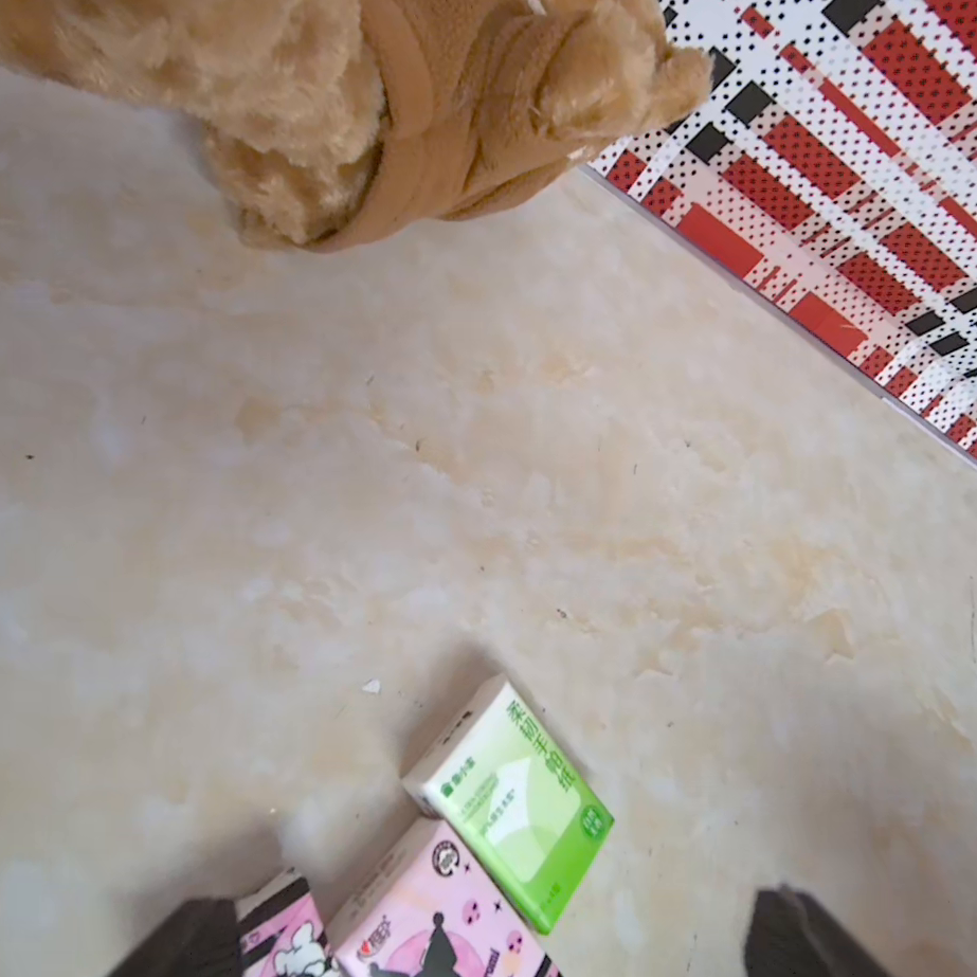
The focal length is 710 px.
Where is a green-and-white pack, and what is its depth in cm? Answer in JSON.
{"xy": [499, 780], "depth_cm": 26.9}
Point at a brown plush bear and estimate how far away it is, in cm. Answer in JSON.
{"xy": [400, 78], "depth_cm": 23.9}
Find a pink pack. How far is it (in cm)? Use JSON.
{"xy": [442, 956], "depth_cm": 24.2}
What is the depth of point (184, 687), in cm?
24.8
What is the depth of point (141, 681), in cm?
24.2
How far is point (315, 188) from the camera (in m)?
0.265
